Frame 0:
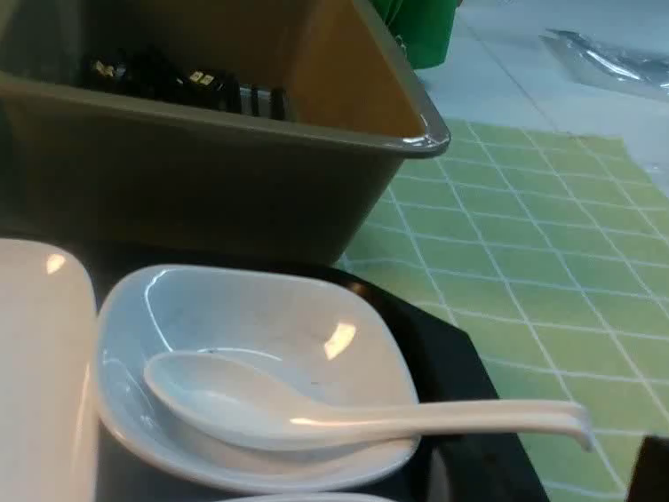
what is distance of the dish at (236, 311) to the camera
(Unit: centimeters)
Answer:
Roughly 34.6cm.
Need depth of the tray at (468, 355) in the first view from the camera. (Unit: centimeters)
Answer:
Roughly 33.5cm.
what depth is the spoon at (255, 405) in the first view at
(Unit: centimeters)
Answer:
Roughly 30.5cm.
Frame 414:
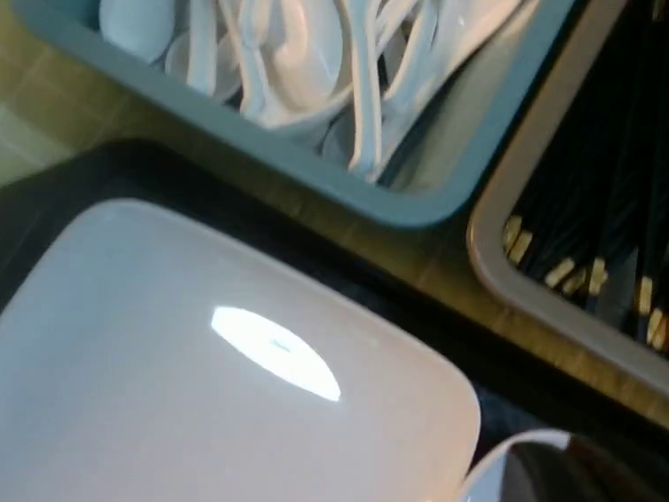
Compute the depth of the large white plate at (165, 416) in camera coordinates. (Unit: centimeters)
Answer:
Roughly 37.7cm.
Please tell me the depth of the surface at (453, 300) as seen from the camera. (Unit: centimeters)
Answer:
Roughly 41.2cm.
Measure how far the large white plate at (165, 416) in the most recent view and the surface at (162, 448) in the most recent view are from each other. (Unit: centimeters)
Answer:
Roughly 1.5cm.
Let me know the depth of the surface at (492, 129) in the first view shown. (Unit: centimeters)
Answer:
Roughly 62.0cm.
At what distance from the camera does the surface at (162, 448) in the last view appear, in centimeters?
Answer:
Roughly 37.4cm.
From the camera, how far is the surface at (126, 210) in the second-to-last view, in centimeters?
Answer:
Roughly 36.7cm.
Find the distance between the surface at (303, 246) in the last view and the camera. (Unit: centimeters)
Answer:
Roughly 39.8cm.
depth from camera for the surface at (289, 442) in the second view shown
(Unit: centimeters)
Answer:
Roughly 38.5cm.
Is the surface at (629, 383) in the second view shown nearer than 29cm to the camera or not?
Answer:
Nope.
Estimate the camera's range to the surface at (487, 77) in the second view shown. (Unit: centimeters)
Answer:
Roughly 36.5cm.
